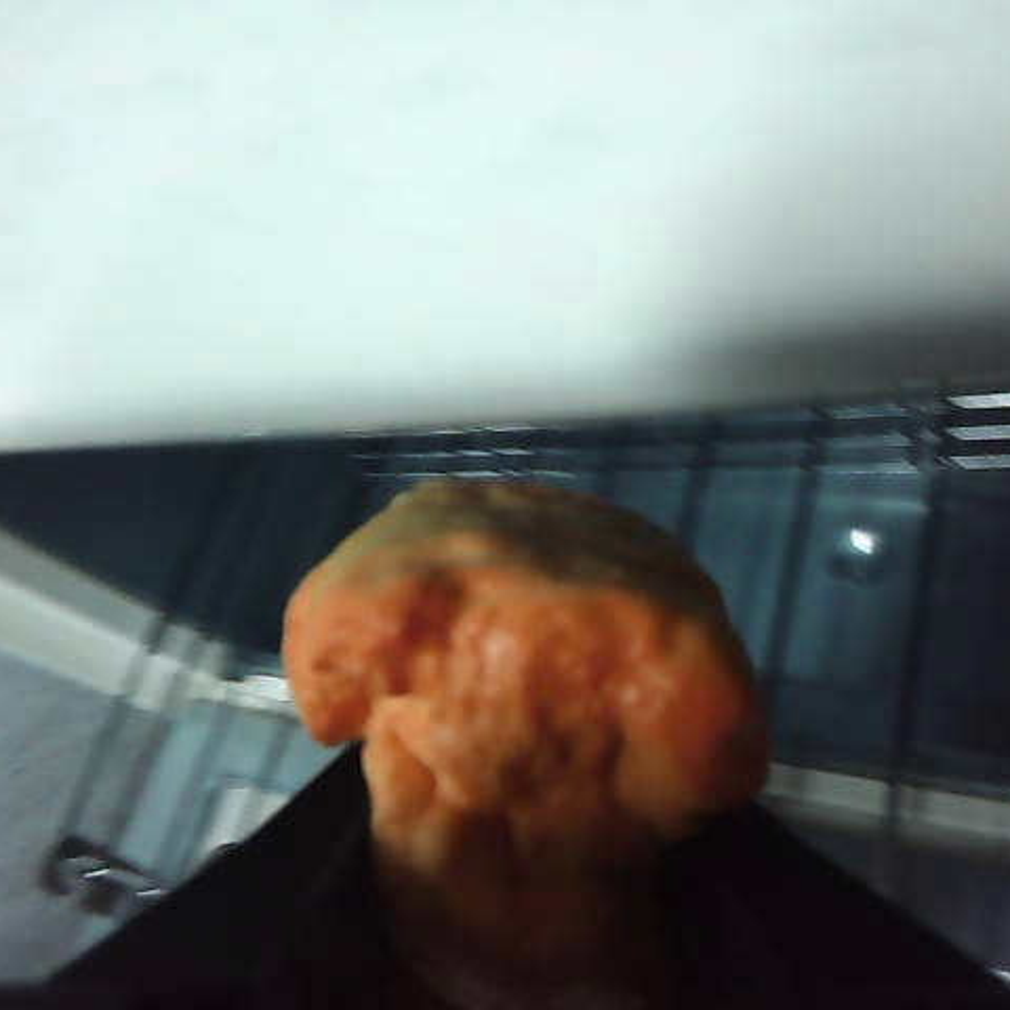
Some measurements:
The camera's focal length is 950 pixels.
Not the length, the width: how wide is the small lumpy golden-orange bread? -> 4 centimeters
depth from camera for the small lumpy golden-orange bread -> 8 centimeters
